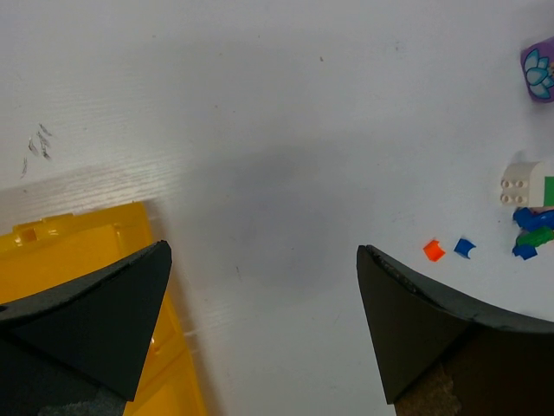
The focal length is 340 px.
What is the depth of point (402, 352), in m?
0.099
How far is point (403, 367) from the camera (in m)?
0.098
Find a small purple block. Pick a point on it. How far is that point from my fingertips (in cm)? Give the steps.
Where the fingertips would meet: at (262, 250), depth: about 14.9 cm
Small purple block: at (537, 58), depth: about 35.4 cm
Forward = object depth - fingertip depth = 35.4 - 14.9 = 20.5 cm
Right of the fingertips: about 28.2 cm
Down from the fingertips: about -17.7 cm
Straight-line distance = sqrt(forward^2 + right^2 + down^2) = sqrt(20.5^2 + 28.2^2 + (-17.7)^2) = 39.1 cm
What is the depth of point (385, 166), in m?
0.334
